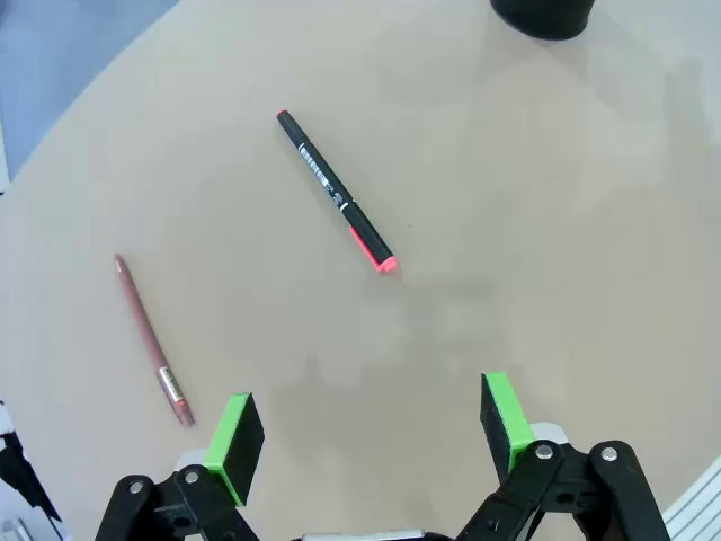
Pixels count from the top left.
Query: Estimate how far from the lens the surface at (617,65) is.
A: 23.9 cm B: 43.4 cm
Result: A
Query: Estimate how far from the lens the surface at (559,62) is.
A: 14.5 cm B: 24.7 cm C: 42.3 cm
Result: B
Query: Estimate how far from the lens the surface at (644,213) is.
A: 14.0 cm B: 37.1 cm C: 22.8 cm D: 8.6 cm
Result: C
Query: Estimate how far from the lens the surface at (336,321) is.
A: 25.4 cm B: 16.2 cm
Result: A
